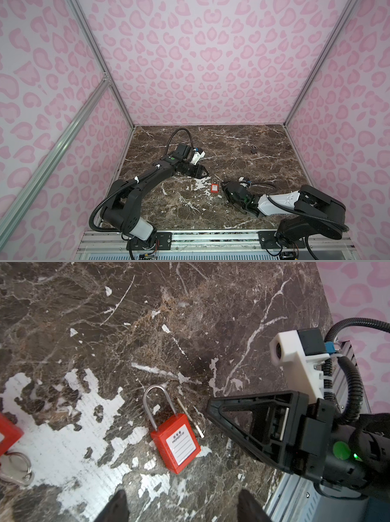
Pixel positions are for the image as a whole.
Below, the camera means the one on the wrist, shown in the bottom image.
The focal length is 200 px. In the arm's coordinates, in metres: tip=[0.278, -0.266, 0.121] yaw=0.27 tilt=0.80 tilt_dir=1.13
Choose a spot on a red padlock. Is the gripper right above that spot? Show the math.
Red padlock: pixel (174, 443)
Where the gripper would land: (111, 456)
Gap right in the picture ≈ 0.057 m
Gap up in the picture ≈ 0.008 m
Picture right, in the arm's axes = (cos(yaw), sin(yaw)) = (cos(0.27), sin(0.27)) = (0.964, 0.267)
Picture up, in the arm's axes = (-sin(yaw), cos(yaw)) = (-0.267, 0.964)
Move = gap right × picture right + gap up × picture up = 0.057 × (0.964, 0.267) + 0.008 × (-0.267, 0.964) = (0.053, 0.023) m
New position = tip + move = (0.278, -0.266) + (0.053, 0.023) = (0.331, -0.243) m
Length of the move = √(0.053² + 0.023²) = 0.058 m
Lined up (within 0.02 m)? 0.058 ≥ 0.02, so no
